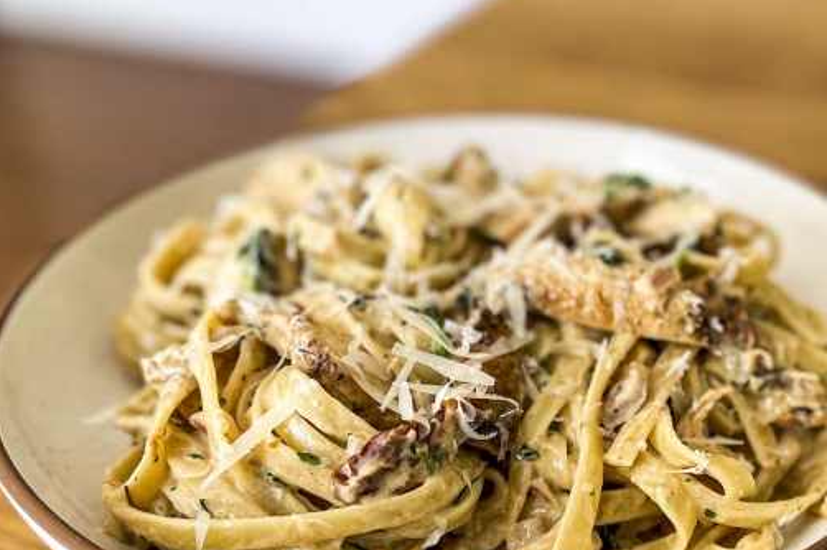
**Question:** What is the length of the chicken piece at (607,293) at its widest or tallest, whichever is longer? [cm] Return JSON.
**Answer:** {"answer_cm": 6.0}

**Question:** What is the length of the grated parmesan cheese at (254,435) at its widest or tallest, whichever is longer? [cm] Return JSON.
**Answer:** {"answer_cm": 3.6}

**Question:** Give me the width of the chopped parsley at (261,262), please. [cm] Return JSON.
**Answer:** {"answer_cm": 1.0}

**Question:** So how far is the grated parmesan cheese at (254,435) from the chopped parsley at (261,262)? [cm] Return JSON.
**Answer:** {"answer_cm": 8.4}

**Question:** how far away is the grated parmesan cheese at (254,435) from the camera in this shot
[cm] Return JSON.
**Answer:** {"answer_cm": 42.3}

